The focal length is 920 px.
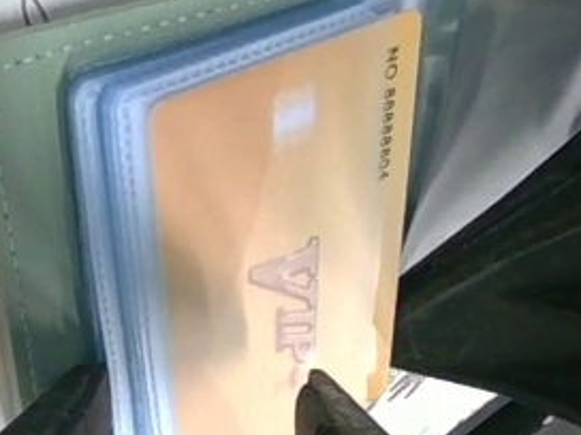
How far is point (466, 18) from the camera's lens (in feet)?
0.579

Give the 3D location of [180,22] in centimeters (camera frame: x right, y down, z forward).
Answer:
(-1.6, -2.8, 13.2)

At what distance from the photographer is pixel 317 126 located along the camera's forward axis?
147mm

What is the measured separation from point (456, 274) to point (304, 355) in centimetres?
3.2

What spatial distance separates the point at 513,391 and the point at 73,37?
112mm

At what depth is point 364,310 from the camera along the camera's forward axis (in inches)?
6.97

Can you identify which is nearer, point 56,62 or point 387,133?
point 56,62

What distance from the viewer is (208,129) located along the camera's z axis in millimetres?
131

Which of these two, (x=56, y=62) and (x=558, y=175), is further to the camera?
(x=558, y=175)

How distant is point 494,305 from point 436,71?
0.045 meters

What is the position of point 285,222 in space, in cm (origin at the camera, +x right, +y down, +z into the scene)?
(-0.1, 0.1, 15.1)

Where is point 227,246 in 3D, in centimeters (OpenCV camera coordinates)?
(-1.0, 0.5, 14.4)

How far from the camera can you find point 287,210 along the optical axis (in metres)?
0.150

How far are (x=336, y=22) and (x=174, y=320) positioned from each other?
53 millimetres

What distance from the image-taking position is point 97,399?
12.9 cm

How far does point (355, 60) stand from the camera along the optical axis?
14.7cm

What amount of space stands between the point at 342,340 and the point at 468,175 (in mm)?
45

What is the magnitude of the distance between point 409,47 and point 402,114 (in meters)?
0.012

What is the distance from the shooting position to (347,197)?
0.160 metres

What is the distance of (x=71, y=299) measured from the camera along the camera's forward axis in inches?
5.42
